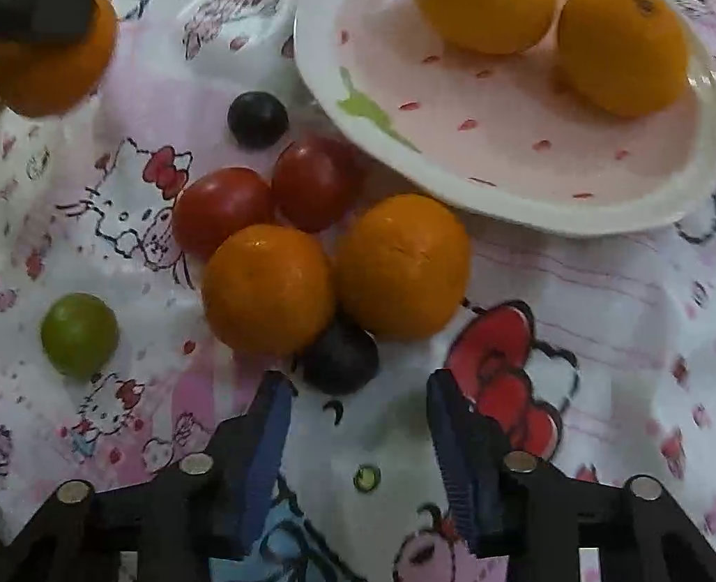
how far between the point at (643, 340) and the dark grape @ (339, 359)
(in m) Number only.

0.099

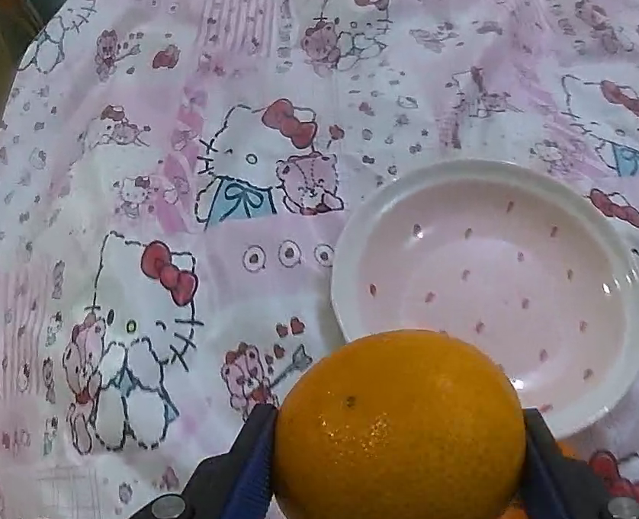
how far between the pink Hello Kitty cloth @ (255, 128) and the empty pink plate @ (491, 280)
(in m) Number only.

0.215

